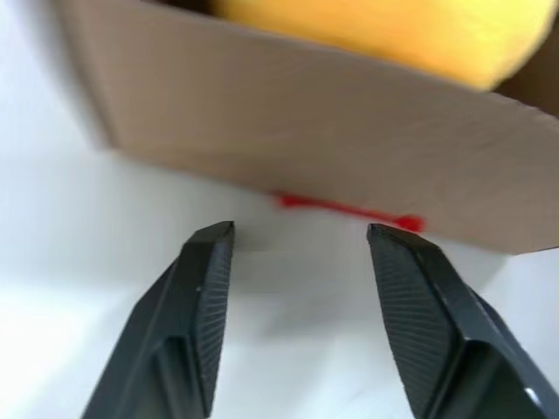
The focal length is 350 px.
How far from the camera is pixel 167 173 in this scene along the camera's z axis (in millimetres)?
103

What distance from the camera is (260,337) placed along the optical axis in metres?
0.097

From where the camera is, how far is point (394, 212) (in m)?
0.111

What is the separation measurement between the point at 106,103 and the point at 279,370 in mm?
82

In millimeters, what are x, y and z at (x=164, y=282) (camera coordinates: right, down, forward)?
(-23, 14, 69)

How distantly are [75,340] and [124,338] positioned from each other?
3.9 centimetres

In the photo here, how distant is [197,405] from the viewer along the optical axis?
68mm

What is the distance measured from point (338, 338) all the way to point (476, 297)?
4.7 cm

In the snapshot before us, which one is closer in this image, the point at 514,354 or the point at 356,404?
the point at 514,354

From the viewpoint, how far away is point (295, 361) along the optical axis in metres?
0.098

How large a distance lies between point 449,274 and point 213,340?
0.164ft

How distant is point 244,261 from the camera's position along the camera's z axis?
0.332 ft

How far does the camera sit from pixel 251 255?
4.02 inches

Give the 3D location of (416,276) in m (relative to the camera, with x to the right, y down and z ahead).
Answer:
(0.028, 0.014, 0.071)

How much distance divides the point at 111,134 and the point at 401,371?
0.308ft

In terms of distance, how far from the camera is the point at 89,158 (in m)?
0.100

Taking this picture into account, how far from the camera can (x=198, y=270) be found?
70mm

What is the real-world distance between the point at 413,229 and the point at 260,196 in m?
0.055

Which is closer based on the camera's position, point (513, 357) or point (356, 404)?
point (513, 357)

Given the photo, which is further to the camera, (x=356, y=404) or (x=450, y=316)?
(x=356, y=404)

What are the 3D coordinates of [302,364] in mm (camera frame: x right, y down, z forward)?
(7, 44, 98)
